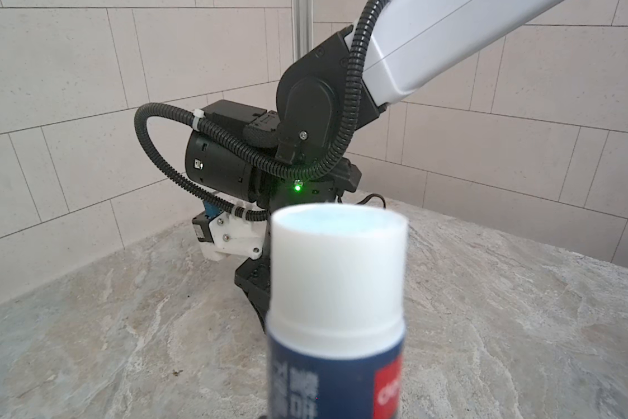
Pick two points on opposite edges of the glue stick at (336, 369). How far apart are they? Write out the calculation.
Physical size ≈ 2.2 cm
Edges: (268, 367), (400, 371)
Apparent size = sqrt((400 - 268)^2 + (371 - 367)^2) = 132 px
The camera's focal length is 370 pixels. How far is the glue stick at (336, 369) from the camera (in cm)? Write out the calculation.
Depth = focal length * physical size / apparent size = 370 * 2.2 / 132 = 6.2 cm
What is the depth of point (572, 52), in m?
0.566
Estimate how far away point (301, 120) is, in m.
0.255
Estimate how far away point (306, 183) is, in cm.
28.9
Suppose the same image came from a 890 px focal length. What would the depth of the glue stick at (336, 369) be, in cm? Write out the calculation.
Depth = focal length * physical size / apparent size = 890 * 2.2 / 132 = 14.8 cm
